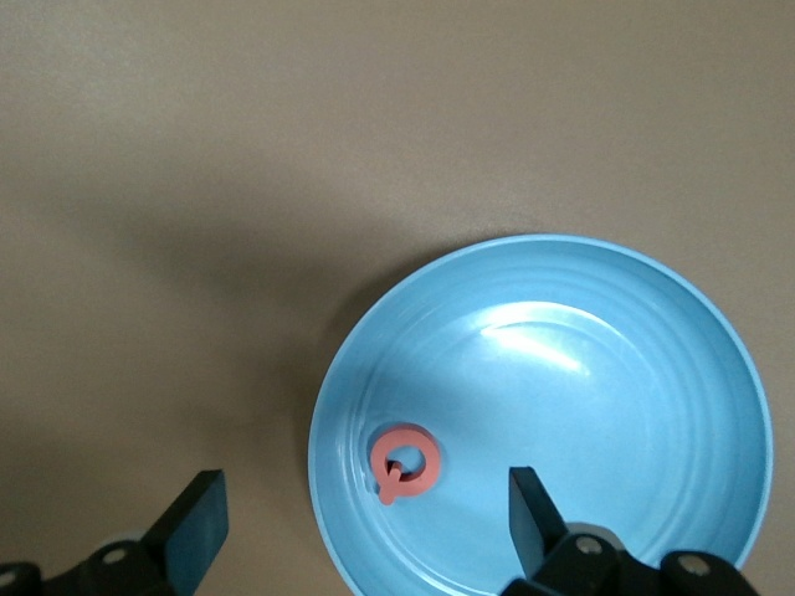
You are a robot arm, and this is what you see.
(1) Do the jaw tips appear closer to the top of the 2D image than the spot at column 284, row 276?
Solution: no
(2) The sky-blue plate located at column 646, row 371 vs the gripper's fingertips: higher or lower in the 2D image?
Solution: higher
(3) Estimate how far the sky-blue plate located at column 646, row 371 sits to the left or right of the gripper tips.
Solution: 12.5 centimetres right
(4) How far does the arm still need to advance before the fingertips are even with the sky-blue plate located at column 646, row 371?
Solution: 5.9 centimetres
